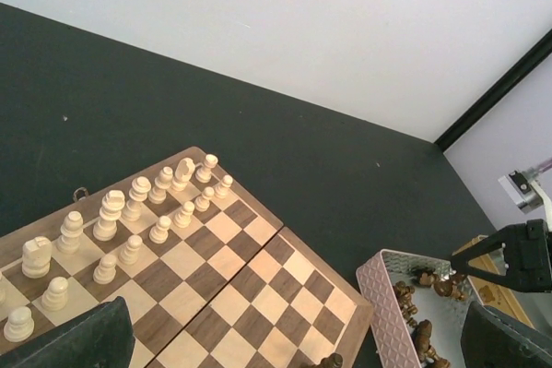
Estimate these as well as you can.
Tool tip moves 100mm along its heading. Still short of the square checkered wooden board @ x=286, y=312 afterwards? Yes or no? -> yes
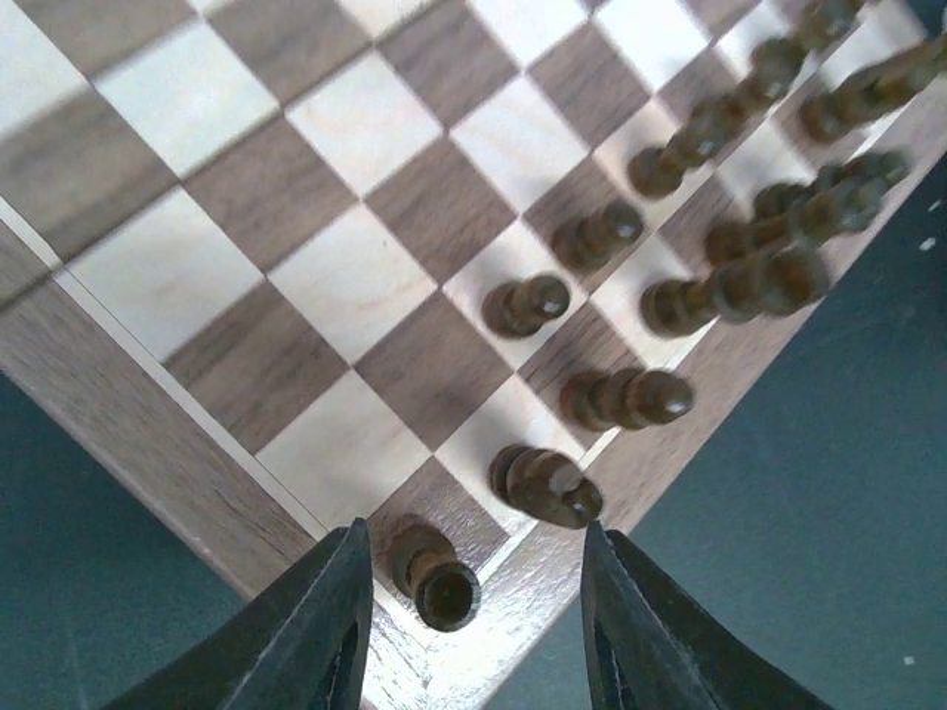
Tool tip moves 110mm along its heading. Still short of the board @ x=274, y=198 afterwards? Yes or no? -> no
